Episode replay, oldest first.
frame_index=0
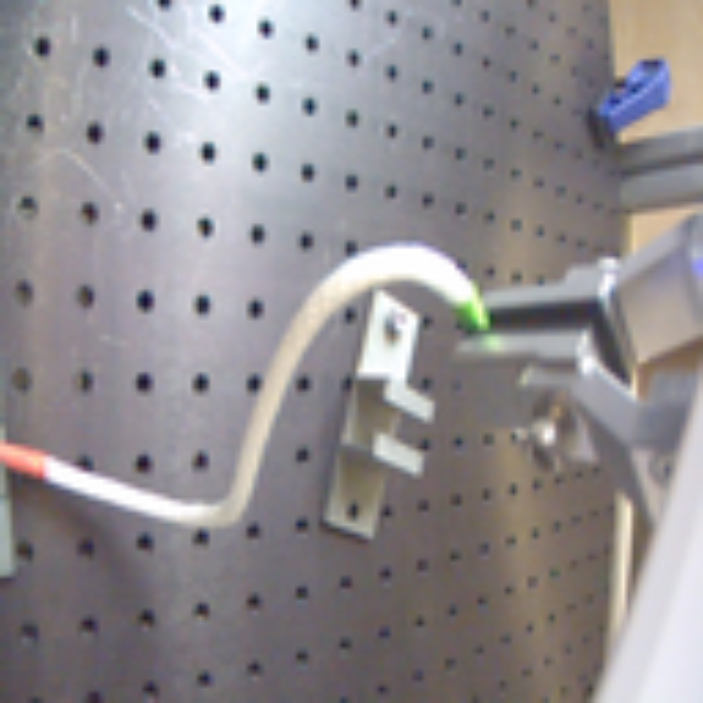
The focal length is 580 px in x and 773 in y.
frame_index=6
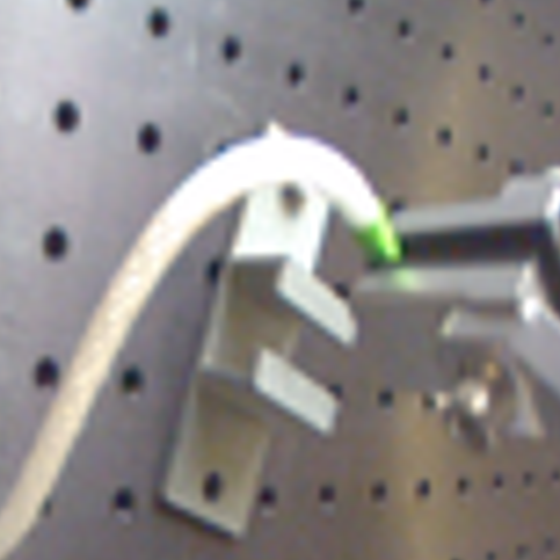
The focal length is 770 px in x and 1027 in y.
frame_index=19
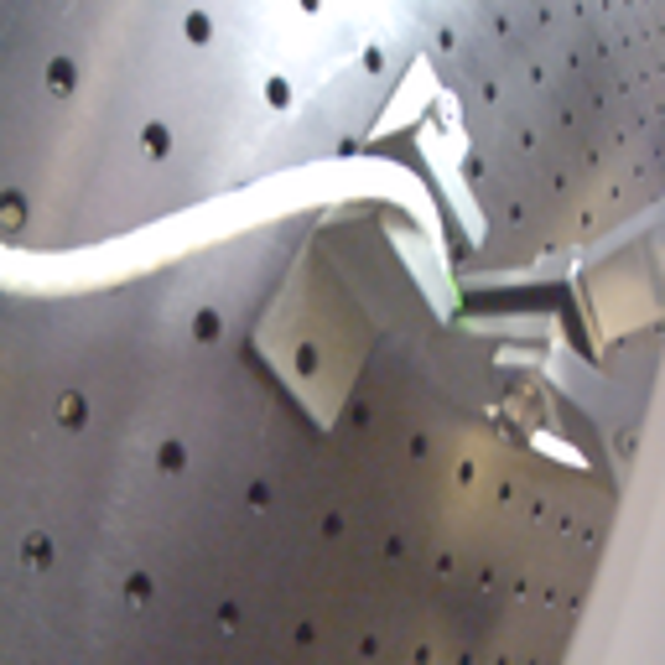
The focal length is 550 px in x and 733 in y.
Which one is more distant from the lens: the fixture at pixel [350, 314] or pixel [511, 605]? pixel [511, 605]
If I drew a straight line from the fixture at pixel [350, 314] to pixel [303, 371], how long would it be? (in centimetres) 1.7
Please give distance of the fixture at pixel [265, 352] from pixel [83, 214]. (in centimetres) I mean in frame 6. 5.3
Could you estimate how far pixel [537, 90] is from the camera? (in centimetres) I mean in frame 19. 20.3
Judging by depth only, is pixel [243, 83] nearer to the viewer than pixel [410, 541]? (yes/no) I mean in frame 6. yes
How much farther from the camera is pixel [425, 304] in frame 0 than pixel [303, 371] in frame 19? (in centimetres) 15.7
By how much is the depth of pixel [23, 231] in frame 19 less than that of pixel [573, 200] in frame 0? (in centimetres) 28.3
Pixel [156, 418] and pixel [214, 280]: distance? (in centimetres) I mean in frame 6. 3.6
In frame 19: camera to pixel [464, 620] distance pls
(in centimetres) 18.4
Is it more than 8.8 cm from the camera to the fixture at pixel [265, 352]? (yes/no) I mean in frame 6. yes
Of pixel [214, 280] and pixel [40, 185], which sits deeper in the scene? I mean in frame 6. pixel [214, 280]
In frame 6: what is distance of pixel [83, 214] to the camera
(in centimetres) 19.0
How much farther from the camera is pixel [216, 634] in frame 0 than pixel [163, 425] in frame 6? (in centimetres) 3.1
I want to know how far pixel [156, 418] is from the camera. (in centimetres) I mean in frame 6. 20.4
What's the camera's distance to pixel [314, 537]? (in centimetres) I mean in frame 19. 14.5
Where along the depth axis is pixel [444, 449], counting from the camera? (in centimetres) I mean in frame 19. 17.4
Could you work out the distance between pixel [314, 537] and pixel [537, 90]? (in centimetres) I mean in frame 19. 15.7
